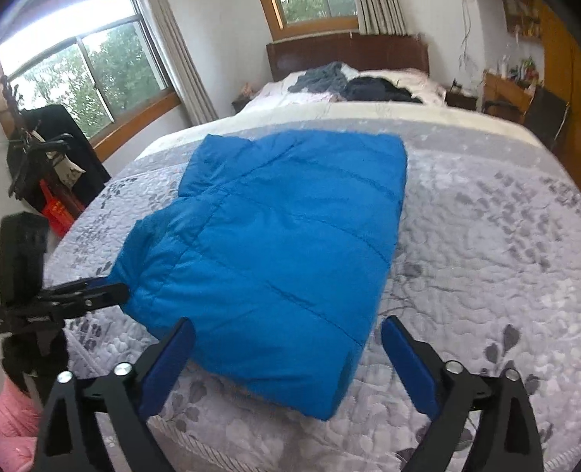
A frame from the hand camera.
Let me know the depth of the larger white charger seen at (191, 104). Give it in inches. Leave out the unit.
larger white charger not visible
How far is the spot at pixel (255, 68) from where the picture was taken in inches? Leave out the unit.
99.7
Between the spot at pixel (235, 287) and the spot at pixel (214, 382), what's the distance in inches? Leave out the unit.
5.4
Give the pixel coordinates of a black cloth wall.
not in the image
